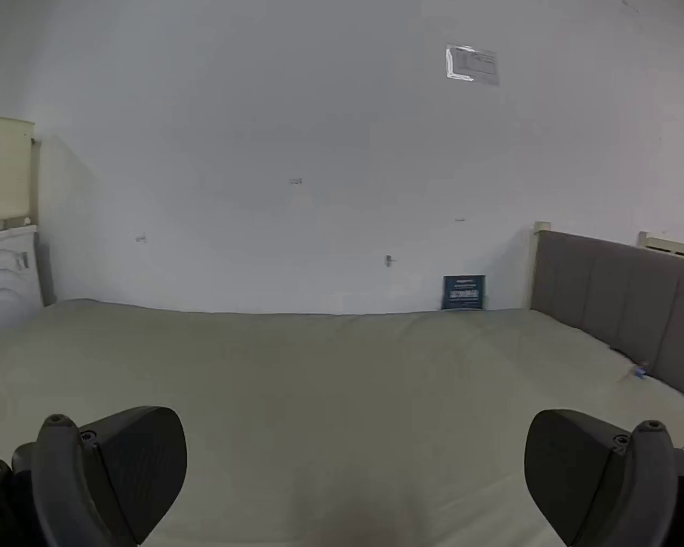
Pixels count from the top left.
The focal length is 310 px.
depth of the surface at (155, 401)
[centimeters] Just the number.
50.7
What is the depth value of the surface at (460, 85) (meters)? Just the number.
0.966
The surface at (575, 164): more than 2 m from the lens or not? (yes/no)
No.
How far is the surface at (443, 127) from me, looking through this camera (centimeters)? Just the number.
100.2
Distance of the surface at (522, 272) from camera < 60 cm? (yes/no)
No.
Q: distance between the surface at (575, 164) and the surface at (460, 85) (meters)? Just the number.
0.640
